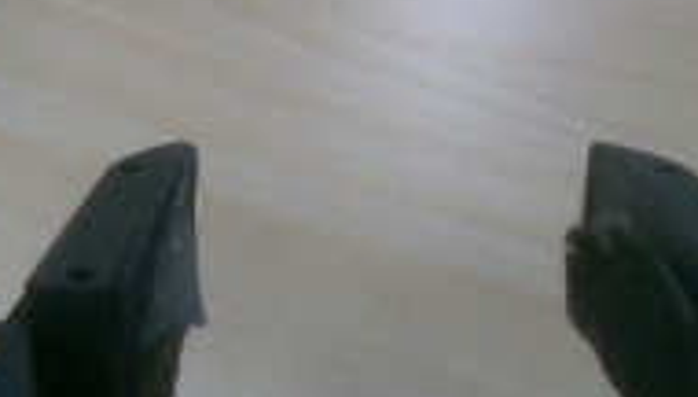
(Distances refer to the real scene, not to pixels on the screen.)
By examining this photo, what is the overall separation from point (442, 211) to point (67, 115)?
0.274ft

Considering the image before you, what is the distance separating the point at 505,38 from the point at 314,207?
0.073 metres

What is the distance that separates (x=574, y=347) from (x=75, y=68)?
12.4 cm

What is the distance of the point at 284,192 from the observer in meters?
0.162

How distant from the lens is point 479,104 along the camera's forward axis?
0.599ft

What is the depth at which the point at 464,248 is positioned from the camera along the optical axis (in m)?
0.156

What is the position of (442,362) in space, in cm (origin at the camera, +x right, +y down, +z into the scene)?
(1.6, 2.8, 14.0)

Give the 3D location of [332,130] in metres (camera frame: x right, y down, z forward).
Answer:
(-0.004, -0.015, 0.174)

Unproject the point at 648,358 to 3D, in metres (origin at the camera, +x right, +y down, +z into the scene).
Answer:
(0.031, 0.017, 0.086)

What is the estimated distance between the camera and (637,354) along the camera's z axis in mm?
89

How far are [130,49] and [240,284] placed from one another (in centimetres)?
7.3

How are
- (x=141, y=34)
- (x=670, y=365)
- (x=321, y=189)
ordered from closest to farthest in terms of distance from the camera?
1. (x=670, y=365)
2. (x=321, y=189)
3. (x=141, y=34)

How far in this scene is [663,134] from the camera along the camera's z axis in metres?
0.180

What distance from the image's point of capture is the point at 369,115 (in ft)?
0.584

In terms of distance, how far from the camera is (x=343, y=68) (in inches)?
7.40

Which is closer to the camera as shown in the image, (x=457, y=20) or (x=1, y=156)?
(x=1, y=156)

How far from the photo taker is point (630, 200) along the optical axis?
0.299 ft

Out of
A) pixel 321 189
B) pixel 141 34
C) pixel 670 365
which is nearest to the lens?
pixel 670 365

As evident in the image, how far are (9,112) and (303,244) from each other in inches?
2.90

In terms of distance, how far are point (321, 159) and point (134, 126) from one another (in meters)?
0.041

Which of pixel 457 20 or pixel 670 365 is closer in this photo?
pixel 670 365

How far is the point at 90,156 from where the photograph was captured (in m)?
0.165
